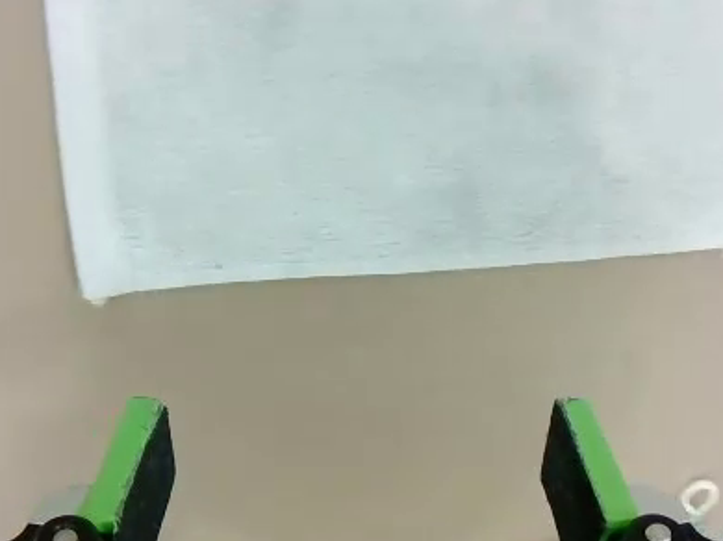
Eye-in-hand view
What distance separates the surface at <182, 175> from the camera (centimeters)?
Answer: 24.2 centimeters
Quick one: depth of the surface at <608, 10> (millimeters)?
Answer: 255 millimeters
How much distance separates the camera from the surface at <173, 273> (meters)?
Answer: 0.257 meters
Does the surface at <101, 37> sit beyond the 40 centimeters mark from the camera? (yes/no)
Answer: No
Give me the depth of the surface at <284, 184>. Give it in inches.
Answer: 10.0 inches
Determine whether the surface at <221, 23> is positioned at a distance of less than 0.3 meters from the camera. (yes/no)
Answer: Yes
